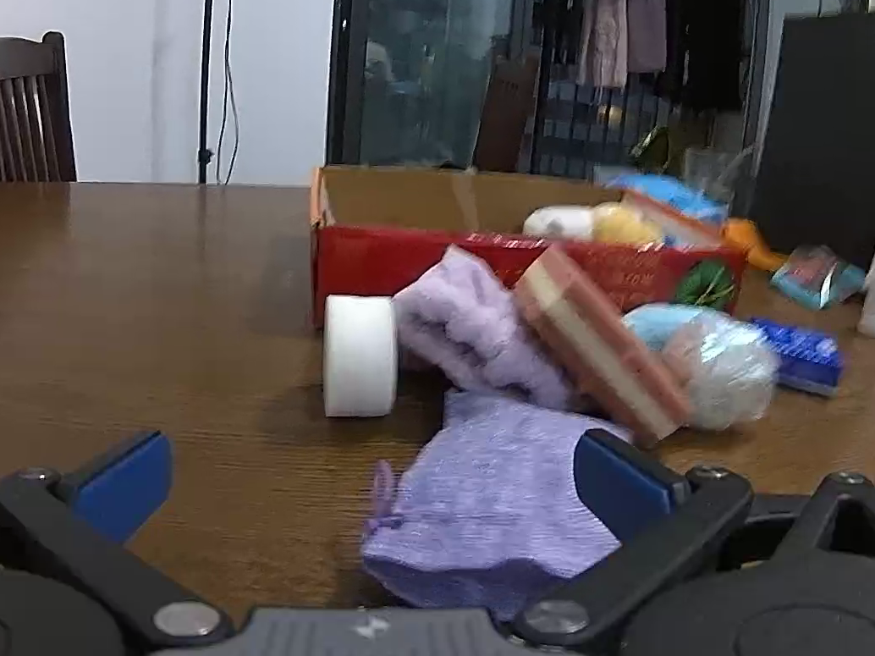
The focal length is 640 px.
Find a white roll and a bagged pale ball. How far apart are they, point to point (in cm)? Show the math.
White roll: pixel (361, 356), depth ≈ 28.2 cm
Bagged pale ball: pixel (729, 376), depth ≈ 28.7 cm
Gap across the image ≈ 18.9 cm
Depth gap = 28.7 − 28.2 = 0.5 cm
Total distance = √(gap across the image² + depth gap²) = √(18.9² + 0.5²) = 18.9 cm
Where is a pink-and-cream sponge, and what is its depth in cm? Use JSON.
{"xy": [602, 355], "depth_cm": 27.3}
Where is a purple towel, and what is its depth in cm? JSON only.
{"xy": [471, 338], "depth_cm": 28.8}
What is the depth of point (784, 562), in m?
0.063
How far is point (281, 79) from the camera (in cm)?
192.4
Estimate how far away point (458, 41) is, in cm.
209.8
